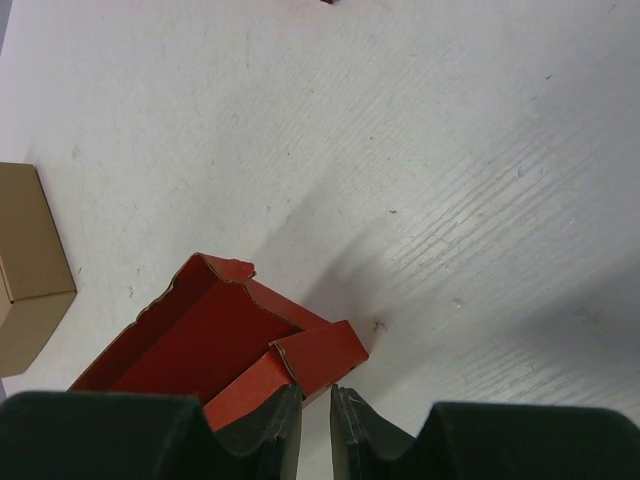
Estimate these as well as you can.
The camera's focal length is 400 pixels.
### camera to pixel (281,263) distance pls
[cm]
about 23.4 cm

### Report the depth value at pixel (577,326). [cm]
about 14.9 cm

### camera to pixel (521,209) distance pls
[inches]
about 6.2 in

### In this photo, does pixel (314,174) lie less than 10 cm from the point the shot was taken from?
no

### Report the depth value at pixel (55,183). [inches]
about 16.7 in

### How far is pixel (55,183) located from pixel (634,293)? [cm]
about 49.5 cm

